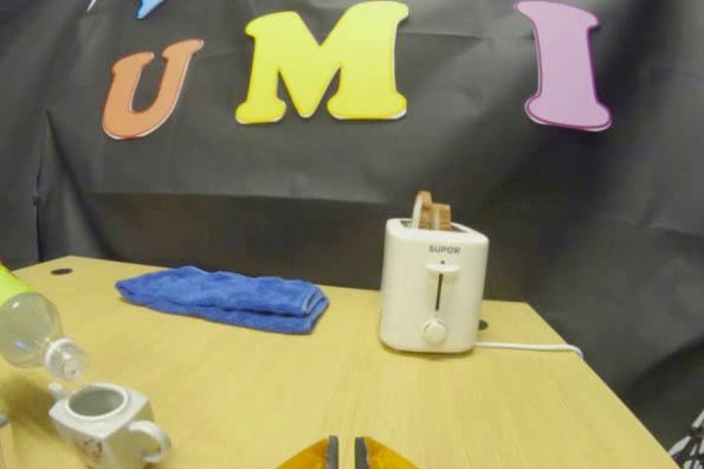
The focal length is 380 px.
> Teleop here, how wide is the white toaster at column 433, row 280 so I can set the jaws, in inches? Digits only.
5.0
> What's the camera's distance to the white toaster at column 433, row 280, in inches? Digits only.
17.0
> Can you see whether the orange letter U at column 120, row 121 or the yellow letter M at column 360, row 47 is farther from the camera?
orange letter U
